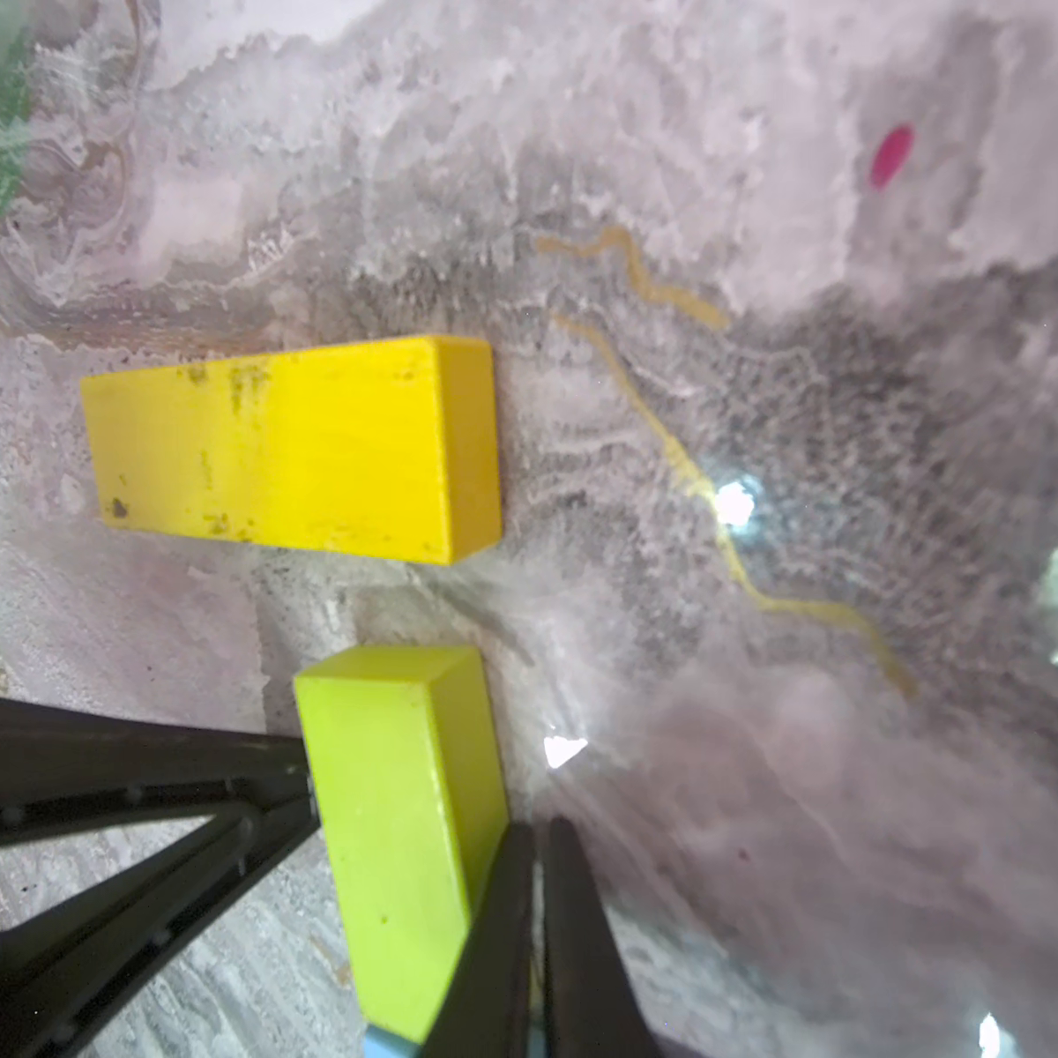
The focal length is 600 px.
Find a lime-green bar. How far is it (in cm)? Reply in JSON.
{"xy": [399, 733], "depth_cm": 9.0}
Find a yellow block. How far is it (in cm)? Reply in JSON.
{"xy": [323, 450], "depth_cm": 8.8}
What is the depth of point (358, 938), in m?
0.103
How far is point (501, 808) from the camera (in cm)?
9.8
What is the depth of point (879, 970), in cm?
7.6
